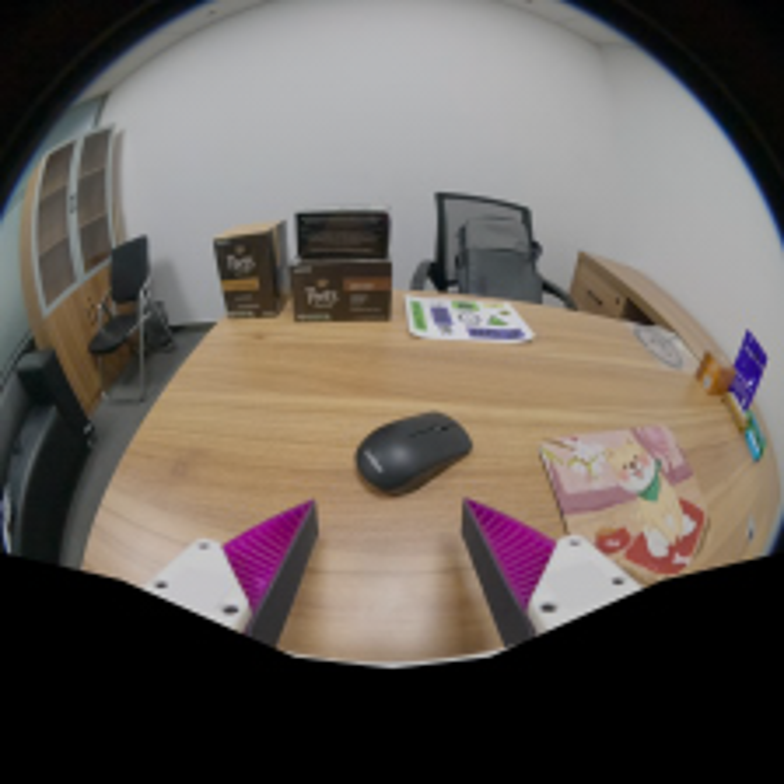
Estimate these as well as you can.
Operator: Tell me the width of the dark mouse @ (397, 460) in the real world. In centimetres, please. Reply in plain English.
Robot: I'd put it at 5.7 centimeters.
